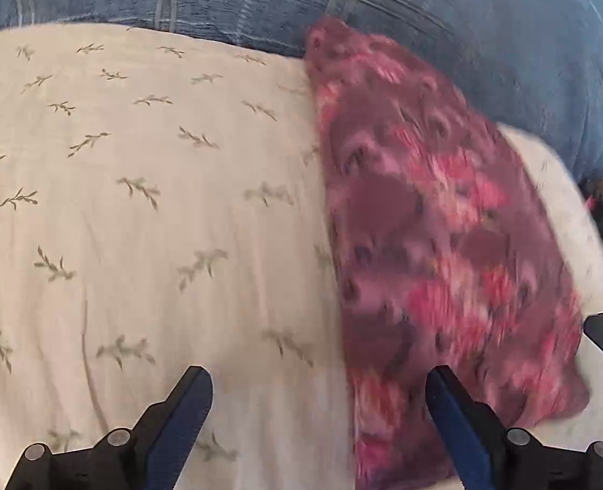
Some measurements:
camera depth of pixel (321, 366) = 0.146 m.
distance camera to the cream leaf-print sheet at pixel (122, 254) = 0.130 m.
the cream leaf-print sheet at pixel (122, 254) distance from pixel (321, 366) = 0.105 m.
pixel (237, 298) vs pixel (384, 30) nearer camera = Pixel (237, 298).
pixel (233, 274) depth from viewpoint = 0.151 m.
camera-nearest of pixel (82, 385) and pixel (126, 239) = Pixel (82, 385).
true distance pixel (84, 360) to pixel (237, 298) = 0.075 m.
